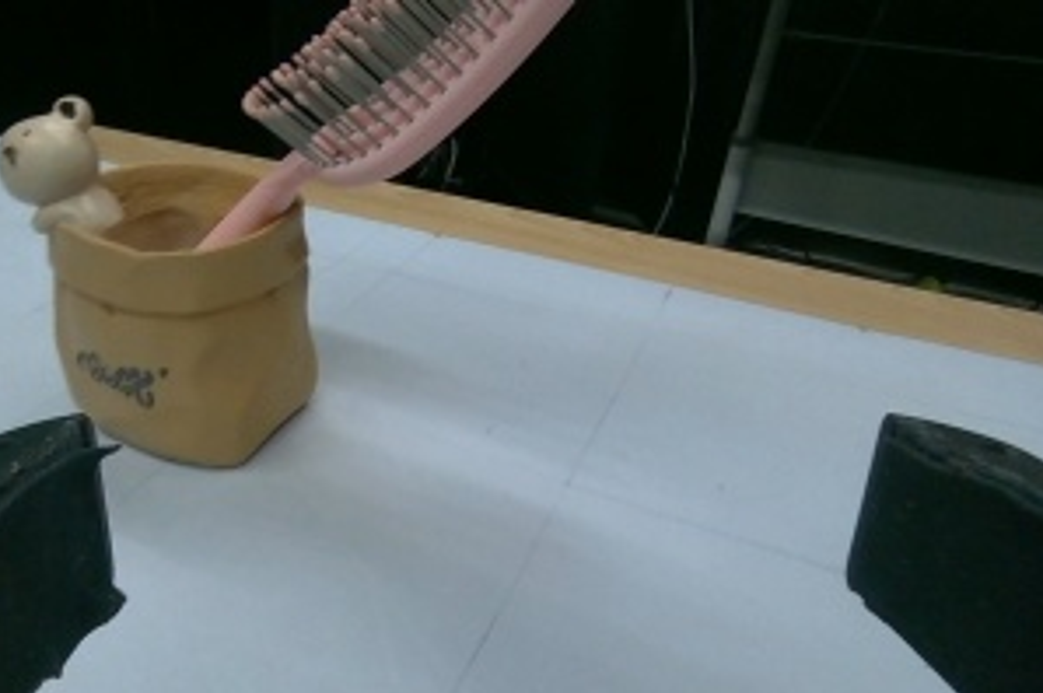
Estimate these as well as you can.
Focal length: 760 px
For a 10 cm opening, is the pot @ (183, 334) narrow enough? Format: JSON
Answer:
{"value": true}
